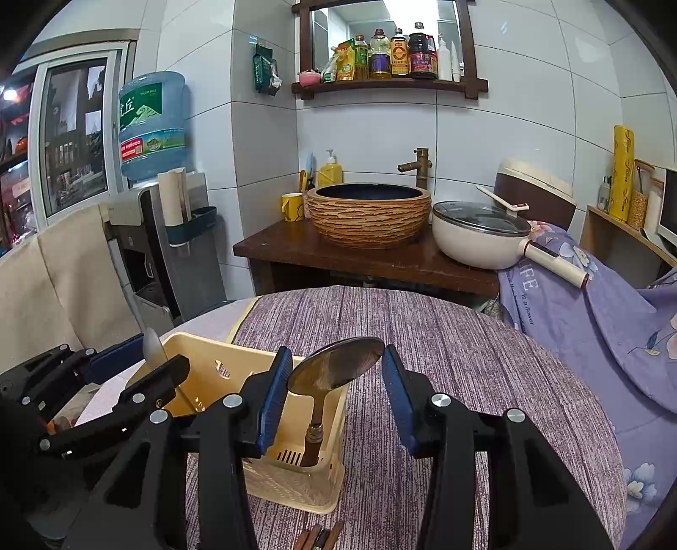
What depth would a depth sensor at the camera report for the surface at [479, 296]? Round it. Don't use digits.
=> fifty-nine centimetres
Please report how much more distance separates the camera from the surface at [282, 222] than from the surface at [338, 358]. Round it. Don't use digits.
=> eighty-eight centimetres
I'm trying to figure out if the surface at [405, 327] or the surface at [275, 485] is closer to the camera. Which?
=> the surface at [275, 485]
Of the two, the surface at [142, 291] and the surface at [425, 251], which one is farther back?
=> the surface at [142, 291]
Not the pixel distance, the real one: how far is the surface at [142, 291] from the surface at [425, 251]? Round it. Don't use digits.
=> one hundred six centimetres
